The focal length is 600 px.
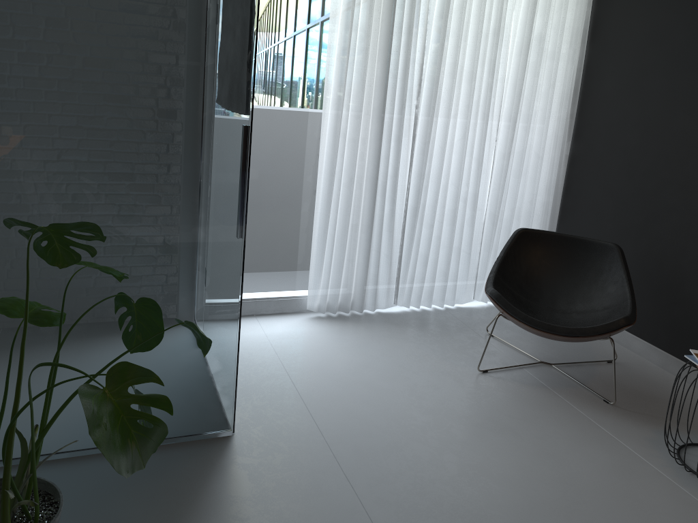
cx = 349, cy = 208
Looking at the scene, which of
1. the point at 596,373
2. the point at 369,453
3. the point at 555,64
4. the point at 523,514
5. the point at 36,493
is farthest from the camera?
the point at 555,64

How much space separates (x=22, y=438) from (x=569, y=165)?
367cm

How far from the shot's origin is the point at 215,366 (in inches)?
94.0

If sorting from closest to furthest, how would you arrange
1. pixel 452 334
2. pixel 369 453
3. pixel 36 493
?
1. pixel 36 493
2. pixel 369 453
3. pixel 452 334

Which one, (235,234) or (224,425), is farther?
(224,425)

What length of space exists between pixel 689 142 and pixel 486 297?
162cm

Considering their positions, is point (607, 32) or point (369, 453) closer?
point (369, 453)

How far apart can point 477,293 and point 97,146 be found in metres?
2.90

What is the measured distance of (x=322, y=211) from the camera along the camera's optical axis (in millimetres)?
3646

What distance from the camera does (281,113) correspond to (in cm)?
353

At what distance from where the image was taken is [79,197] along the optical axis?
2.06 m

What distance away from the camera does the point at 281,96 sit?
3511 mm

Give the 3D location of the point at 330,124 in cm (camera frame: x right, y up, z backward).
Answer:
(-11, 49, -355)

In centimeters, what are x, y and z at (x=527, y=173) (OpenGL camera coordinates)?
(122, 24, -411)

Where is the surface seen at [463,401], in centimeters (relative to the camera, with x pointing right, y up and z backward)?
(56, -94, -292)

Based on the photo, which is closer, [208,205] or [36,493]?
[36,493]

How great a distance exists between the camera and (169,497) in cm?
210

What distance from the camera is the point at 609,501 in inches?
90.2

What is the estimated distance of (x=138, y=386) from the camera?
7.52 feet

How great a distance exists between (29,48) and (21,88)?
128mm

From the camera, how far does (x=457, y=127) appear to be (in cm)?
388

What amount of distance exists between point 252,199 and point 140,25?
1.68 m

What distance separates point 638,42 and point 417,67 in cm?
136
